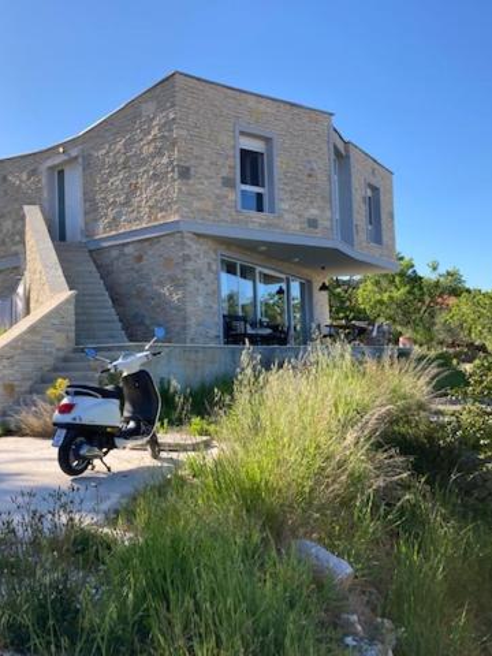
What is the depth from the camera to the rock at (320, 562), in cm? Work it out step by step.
Edges: (295, 541), (352, 580)
Actual size parallel to the image plane ≈ 38.4 cm
Size in pixels = √((352 - 295)² + (580 - 541)²) = 69 px
Focal length ≈ 620 px
Depth = focal length · actual size / size in pixels = 620 · 38.4 / 69 = 345.0 cm
